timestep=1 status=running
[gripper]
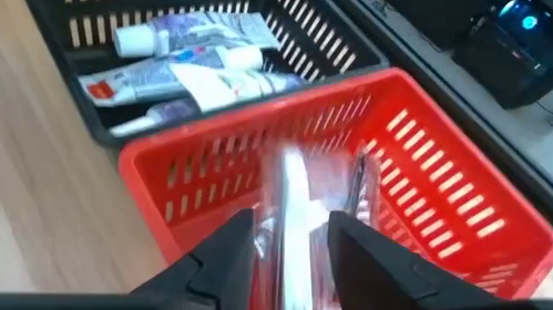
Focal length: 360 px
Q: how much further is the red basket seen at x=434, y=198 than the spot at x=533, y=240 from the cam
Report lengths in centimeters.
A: About 3.0 cm.
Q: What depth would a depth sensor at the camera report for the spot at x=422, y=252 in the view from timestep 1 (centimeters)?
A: Maybe 19.5 cm.
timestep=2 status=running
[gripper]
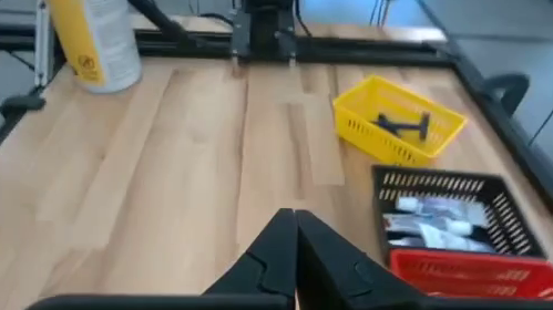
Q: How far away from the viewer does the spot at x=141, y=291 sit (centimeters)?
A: Roughly 34.3 cm.
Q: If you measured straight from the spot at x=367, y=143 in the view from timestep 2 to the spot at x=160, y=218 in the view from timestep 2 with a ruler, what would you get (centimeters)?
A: Close to 28.7 cm.
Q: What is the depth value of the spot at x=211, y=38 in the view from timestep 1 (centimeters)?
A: Maybe 21.2 cm.
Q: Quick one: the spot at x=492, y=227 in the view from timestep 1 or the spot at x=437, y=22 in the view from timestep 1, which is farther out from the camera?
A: Looks like the spot at x=437, y=22 in the view from timestep 1.
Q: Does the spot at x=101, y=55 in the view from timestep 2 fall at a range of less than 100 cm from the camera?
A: Yes
